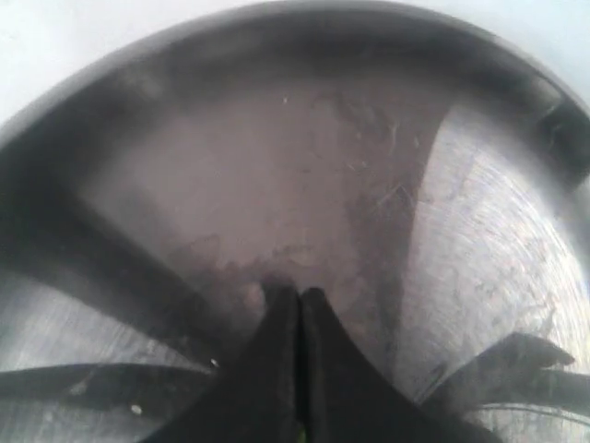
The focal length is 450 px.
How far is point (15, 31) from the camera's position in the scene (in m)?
0.108

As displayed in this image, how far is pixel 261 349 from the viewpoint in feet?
0.280

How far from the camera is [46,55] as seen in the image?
0.110 metres

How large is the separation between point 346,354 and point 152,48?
0.091 meters

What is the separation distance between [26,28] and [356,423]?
0.112m

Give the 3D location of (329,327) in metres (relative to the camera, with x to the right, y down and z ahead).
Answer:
(0.007, 0.026, 0.093)

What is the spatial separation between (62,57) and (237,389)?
0.293ft

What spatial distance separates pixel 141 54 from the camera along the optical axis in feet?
0.392

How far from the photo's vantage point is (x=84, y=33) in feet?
0.373

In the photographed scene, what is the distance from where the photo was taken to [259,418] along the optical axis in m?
0.064

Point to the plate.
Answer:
[304, 166]

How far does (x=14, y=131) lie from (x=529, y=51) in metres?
0.169

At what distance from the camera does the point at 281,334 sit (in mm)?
91

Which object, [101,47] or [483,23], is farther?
[483,23]

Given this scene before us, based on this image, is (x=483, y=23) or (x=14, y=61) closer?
(x=14, y=61)

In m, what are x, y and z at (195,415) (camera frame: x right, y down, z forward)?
(-0.014, 0.030, 0.065)

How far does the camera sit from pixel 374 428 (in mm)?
61
